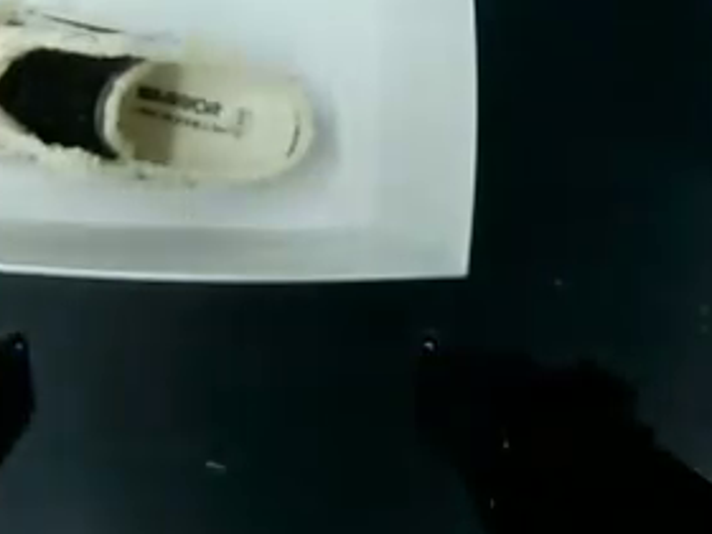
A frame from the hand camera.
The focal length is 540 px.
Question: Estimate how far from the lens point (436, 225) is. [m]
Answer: 0.255 m

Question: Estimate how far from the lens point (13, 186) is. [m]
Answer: 0.295 m

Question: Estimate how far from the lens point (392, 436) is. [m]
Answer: 0.401 m

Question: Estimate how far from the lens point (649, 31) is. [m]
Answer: 0.399 m

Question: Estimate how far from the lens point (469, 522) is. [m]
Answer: 0.446 m

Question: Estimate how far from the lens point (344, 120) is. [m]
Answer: 0.342 m

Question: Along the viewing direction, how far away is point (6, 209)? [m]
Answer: 0.296 m

